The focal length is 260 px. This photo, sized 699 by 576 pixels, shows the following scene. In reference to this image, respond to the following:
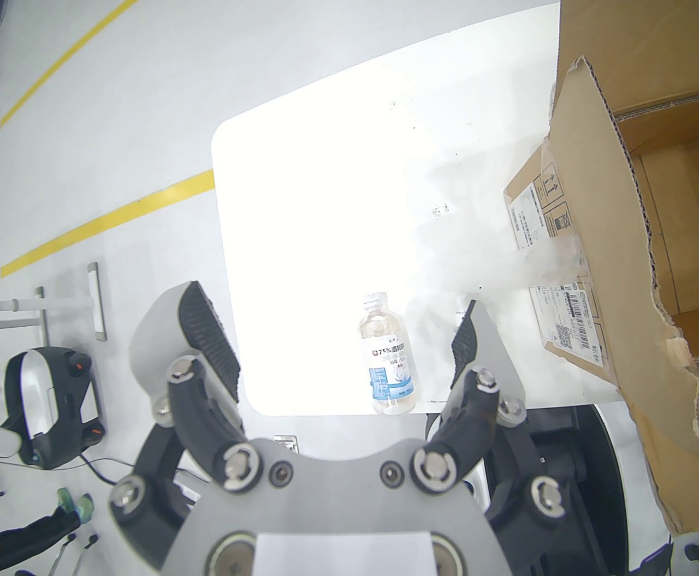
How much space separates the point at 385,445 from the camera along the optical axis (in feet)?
3.427

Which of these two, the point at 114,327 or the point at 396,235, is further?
the point at 114,327

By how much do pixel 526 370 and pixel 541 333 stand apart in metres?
0.057

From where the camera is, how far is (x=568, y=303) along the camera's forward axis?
10.38 inches

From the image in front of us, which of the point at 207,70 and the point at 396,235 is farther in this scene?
the point at 207,70

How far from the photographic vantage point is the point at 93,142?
154.9 cm

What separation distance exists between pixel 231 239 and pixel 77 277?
1.835m

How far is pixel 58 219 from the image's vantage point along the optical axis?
1.655 meters

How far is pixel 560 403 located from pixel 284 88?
4.816ft

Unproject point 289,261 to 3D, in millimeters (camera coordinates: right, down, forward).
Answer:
(-93, -53, 478)

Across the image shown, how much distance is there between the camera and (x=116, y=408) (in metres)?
1.495

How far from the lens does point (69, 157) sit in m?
1.622

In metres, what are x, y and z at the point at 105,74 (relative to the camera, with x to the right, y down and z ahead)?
(-1.527, -1.404, 1.519)

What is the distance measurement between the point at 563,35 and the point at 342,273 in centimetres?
36.1

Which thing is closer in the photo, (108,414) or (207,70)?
(207,70)

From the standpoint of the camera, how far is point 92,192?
1549 mm

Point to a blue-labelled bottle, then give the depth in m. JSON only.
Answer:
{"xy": [388, 361], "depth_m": 0.369}

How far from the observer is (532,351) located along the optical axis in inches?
14.46
